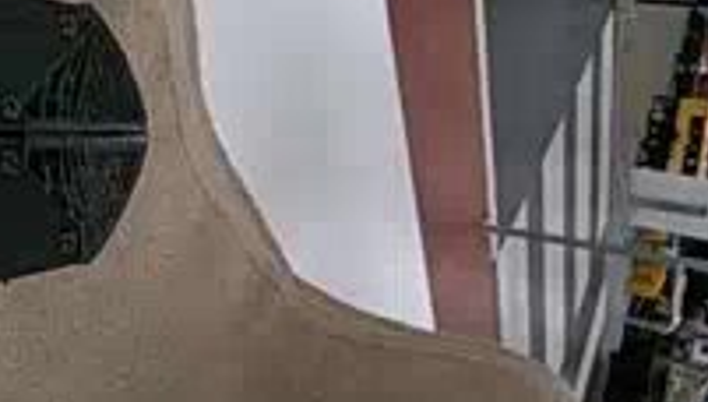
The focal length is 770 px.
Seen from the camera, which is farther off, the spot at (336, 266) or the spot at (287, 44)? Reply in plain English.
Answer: Looking at the spot at (336, 266) and the spot at (287, 44), the one further back is the spot at (336, 266).
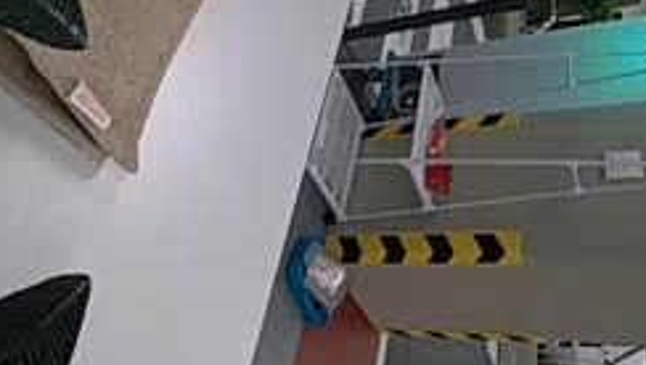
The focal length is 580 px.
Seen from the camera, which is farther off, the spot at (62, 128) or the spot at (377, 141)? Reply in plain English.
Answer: Looking at the spot at (62, 128) and the spot at (377, 141), the one further back is the spot at (377, 141).
